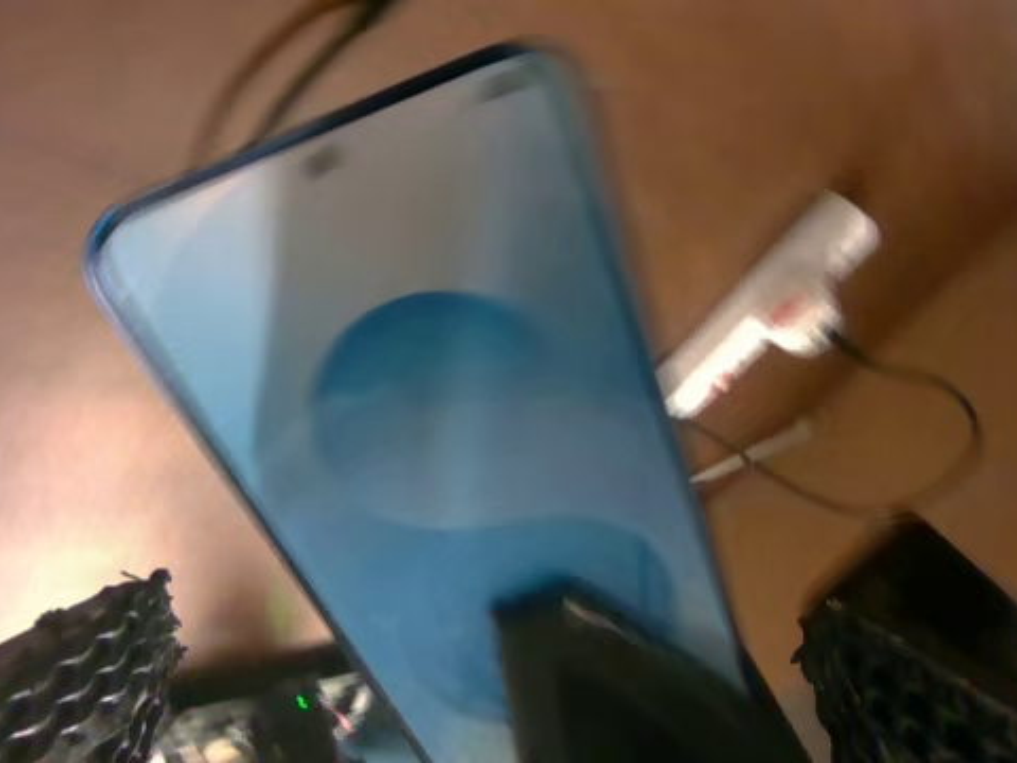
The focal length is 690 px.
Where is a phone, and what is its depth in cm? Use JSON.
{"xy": [363, 293], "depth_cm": 10.4}
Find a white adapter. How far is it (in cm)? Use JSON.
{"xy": [778, 310], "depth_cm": 49.0}
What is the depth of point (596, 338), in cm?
11.2
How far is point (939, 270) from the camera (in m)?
0.740
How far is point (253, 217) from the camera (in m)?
0.098
